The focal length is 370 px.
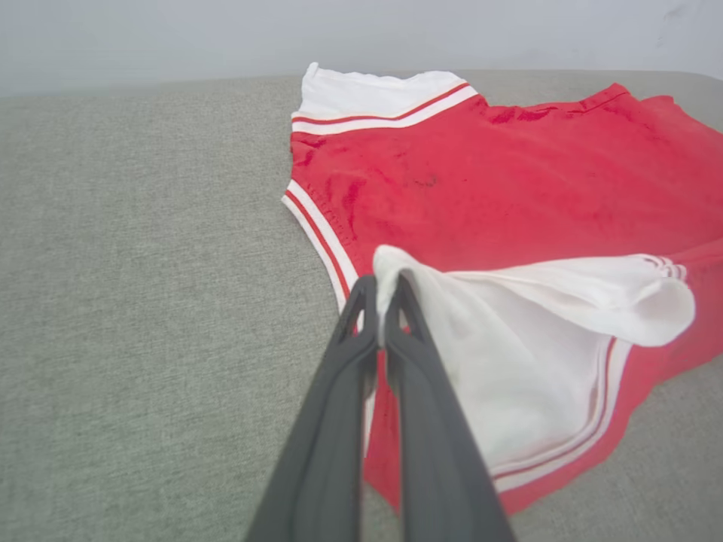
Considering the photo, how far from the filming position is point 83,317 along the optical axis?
19.4 centimetres

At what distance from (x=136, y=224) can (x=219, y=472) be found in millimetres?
148

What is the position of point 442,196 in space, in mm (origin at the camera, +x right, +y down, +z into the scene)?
(56, -51, 249)

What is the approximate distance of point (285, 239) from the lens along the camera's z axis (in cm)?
22.4

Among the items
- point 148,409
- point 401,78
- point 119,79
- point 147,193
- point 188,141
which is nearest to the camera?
point 148,409

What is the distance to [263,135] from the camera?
11.07 inches

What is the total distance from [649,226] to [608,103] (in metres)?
0.168

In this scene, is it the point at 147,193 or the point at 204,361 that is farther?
the point at 147,193

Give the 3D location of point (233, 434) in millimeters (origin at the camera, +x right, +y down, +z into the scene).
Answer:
(-55, 71, 168)

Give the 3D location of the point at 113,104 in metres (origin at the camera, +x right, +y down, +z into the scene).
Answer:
(-0.196, -0.133, 0.304)

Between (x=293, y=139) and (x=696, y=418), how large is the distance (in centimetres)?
30.1

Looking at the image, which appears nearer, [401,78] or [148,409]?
[148,409]

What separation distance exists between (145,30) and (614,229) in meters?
0.546

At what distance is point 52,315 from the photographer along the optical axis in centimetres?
19.4

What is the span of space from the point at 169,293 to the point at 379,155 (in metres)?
0.161

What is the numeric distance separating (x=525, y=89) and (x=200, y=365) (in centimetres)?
37.6

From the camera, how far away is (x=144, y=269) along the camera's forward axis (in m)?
0.209

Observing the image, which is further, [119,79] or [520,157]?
[119,79]

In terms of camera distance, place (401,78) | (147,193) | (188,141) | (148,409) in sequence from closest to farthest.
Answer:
(148,409) < (147,193) < (188,141) < (401,78)

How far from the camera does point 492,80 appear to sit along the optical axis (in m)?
0.366

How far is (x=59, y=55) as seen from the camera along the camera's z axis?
1.476 ft

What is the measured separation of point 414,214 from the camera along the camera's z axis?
0.772 feet

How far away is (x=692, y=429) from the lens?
180 millimetres
